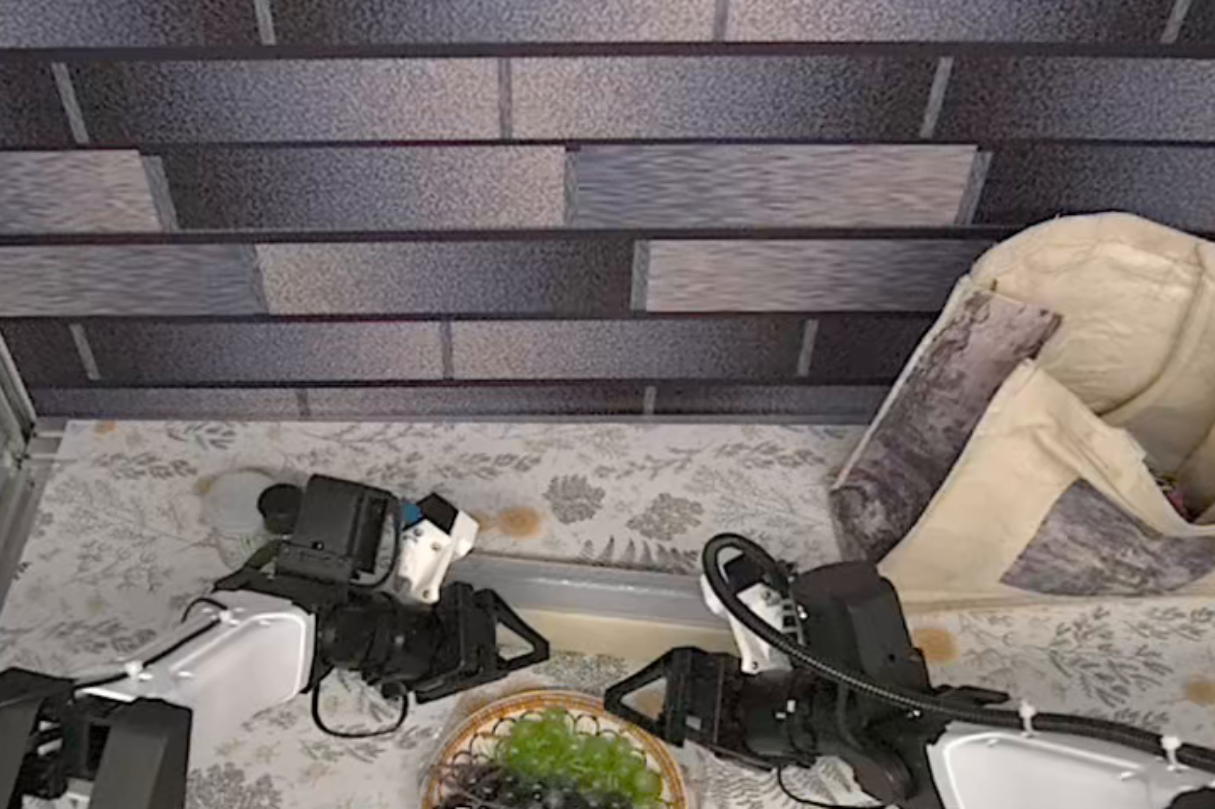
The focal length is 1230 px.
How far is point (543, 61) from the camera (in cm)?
99.2
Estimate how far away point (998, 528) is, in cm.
98.5
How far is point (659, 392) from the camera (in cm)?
125.1
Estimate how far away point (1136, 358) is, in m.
1.042
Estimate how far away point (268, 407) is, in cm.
126.8
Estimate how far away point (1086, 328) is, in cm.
105.1
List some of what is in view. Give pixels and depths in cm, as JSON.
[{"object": "beige canvas tote bag", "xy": [1105, 409], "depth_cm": 109.1}]
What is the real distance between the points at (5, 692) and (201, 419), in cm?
74.4
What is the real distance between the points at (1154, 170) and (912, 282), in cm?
21.8
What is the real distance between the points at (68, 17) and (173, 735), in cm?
67.0
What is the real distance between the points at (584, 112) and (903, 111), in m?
0.266
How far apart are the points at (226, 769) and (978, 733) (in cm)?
59.7
